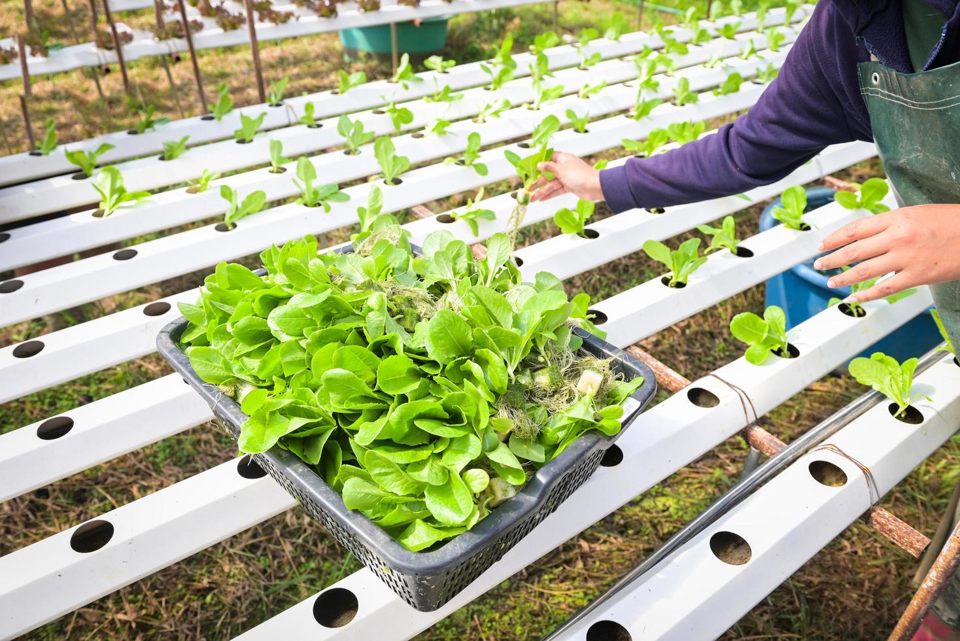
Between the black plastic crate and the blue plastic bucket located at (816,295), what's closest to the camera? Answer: black plastic crate
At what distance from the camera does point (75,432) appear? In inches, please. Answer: 44.3
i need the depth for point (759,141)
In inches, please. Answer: 48.5
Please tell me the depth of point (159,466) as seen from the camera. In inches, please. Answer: 60.6
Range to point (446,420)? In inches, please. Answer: 36.3
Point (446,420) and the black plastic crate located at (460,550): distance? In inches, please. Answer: 5.0
